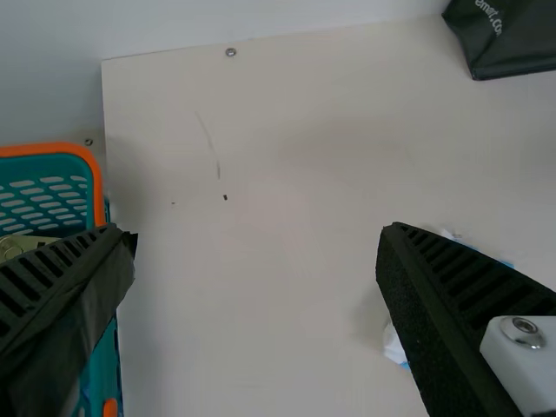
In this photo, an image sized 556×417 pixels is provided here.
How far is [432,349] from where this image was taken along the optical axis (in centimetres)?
7.6

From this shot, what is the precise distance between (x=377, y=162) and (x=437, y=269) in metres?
0.330

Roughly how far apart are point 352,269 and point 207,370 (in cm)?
17.6

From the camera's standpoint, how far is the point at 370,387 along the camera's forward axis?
0.323 metres

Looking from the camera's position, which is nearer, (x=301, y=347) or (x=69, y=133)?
(x=301, y=347)

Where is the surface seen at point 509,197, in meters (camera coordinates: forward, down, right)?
(0.397, -0.006, 0.274)

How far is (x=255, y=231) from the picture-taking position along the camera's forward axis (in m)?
0.371

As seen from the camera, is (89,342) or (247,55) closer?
(89,342)

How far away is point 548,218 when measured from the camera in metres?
0.390

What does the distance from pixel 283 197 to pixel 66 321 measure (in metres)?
0.316

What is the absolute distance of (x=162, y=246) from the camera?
362mm

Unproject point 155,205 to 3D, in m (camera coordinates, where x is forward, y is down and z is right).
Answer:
(0.377, 0.003, -0.137)

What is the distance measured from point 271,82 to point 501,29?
29.0 centimetres

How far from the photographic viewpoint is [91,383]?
0.258 m

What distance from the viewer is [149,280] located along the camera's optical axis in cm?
34.9

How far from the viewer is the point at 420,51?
18.31 inches

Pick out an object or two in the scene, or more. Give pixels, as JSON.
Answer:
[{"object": "pack", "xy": [395, 345]}]

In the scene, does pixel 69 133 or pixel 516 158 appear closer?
pixel 516 158
